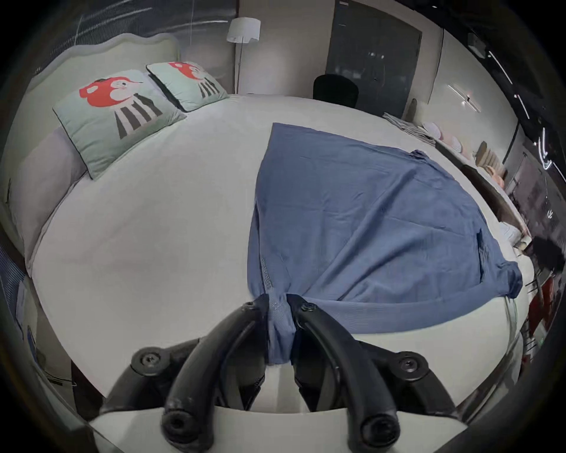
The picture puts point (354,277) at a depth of 15 centimeters.
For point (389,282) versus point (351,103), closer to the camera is point (389,282).
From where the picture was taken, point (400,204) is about 22 centimeters away.
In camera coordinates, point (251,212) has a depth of 19 centimeters.
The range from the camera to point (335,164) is 28 centimeters.
